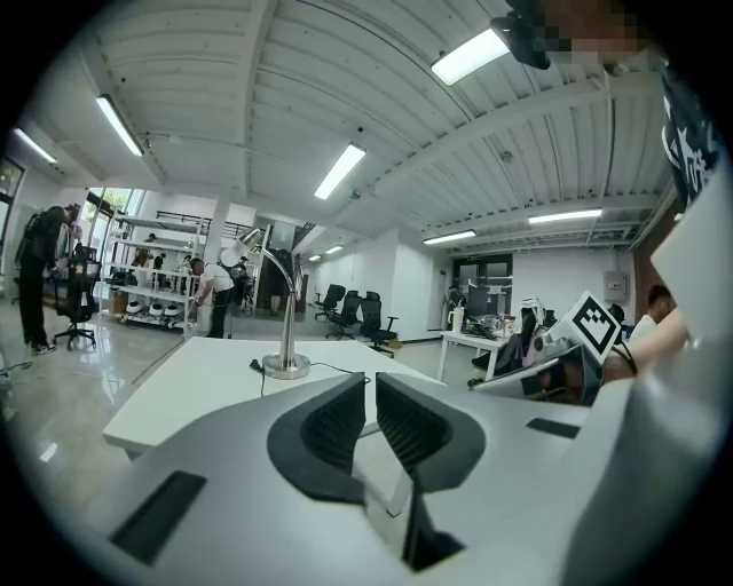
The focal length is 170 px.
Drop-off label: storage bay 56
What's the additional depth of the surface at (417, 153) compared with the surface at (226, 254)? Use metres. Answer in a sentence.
The surface at (417, 153) is more remote from the camera than the surface at (226, 254) by 1.41 m.
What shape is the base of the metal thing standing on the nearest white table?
Round, like a disc
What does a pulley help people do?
Lift heavy loads more easily
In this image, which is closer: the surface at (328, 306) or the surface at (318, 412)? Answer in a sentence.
Of the surface at (328, 306) and the surface at (318, 412), the shallower in depth is the surface at (318, 412).
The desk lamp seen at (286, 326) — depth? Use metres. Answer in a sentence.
The distance from the camera to the desk lamp seen at (286, 326) comes out to 0.48 m.
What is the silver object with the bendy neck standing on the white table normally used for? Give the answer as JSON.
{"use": "lighting up a work area"}
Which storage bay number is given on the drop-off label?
The drop-off label gives storage bay 56.
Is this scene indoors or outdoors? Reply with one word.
Indoors
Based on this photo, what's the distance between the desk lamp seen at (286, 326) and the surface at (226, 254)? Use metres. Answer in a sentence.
The vector from the desk lamp seen at (286, 326) to the surface at (226, 254) has a length of 0.26 m.
